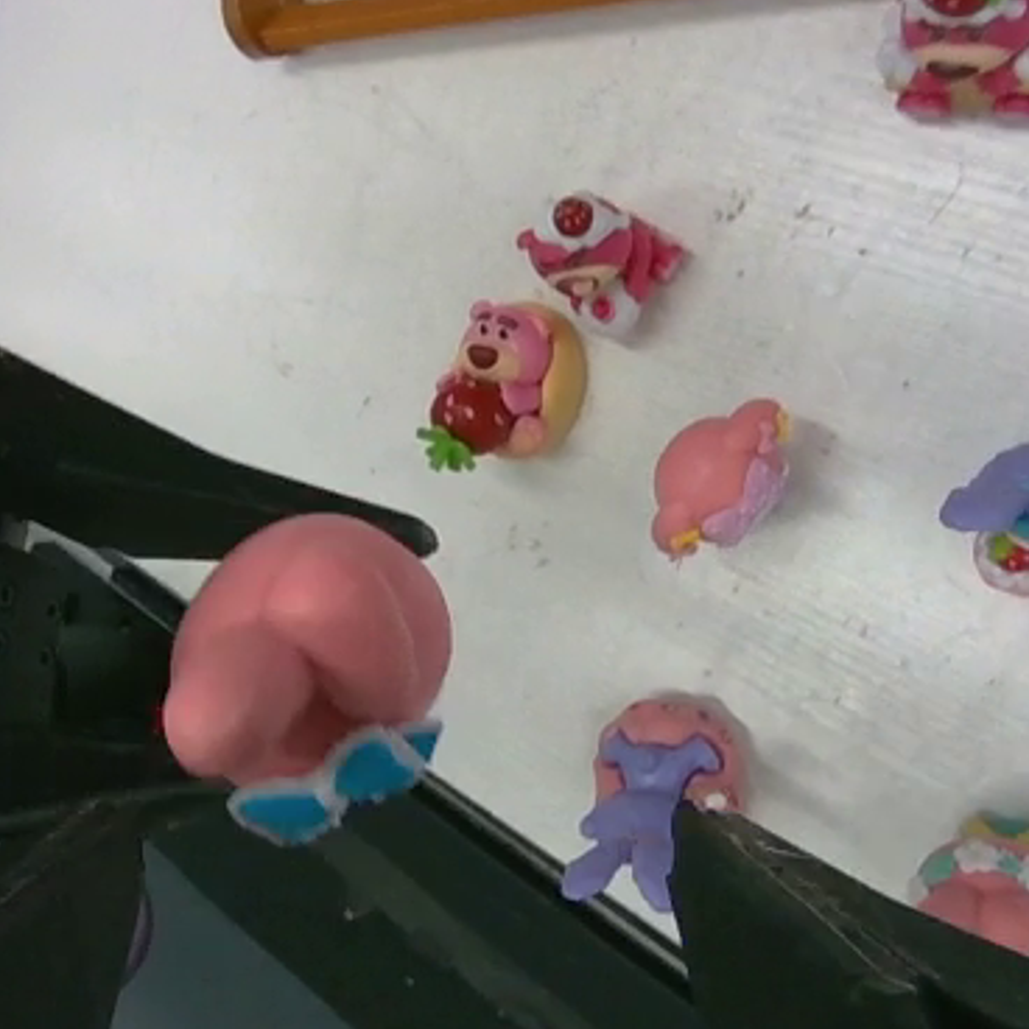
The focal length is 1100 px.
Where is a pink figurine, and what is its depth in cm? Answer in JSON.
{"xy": [722, 471], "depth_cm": 35.5}
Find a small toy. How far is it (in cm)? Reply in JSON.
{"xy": [988, 9], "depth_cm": 28.5}
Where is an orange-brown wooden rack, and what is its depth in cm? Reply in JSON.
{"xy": [267, 15], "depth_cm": 47.6}
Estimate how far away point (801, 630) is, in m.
0.395
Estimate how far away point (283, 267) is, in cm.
52.1
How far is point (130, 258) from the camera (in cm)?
58.6
